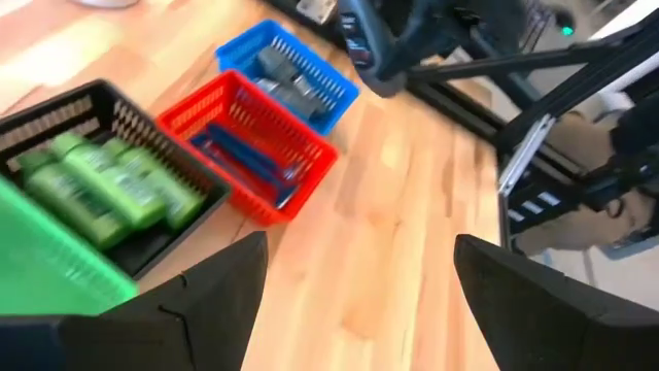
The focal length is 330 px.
| length estimate for the bright green bottle @ (x=134, y=200) | 10.4 centimetres. |
| the bright green bottle @ (x=134, y=200) breadth | 3.0 centimetres. |
